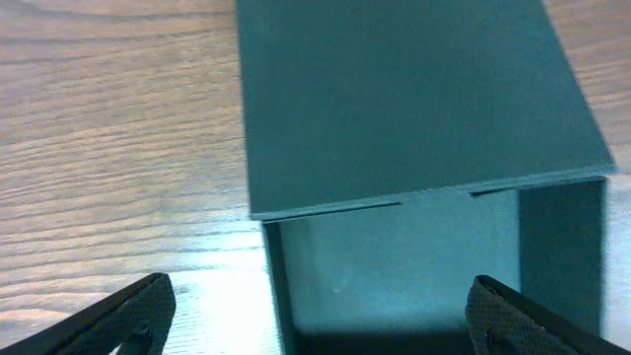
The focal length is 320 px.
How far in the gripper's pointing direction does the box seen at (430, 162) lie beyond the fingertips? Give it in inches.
3.5 in.
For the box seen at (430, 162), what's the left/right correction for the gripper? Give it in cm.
Right 6.2 cm.
